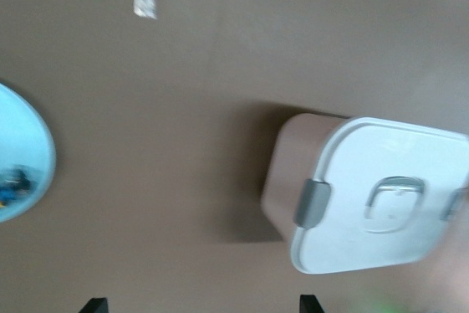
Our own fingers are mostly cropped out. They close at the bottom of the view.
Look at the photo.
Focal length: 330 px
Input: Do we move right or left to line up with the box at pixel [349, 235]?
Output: right
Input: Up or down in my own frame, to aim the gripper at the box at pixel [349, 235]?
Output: down
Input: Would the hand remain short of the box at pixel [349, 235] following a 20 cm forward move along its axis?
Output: yes
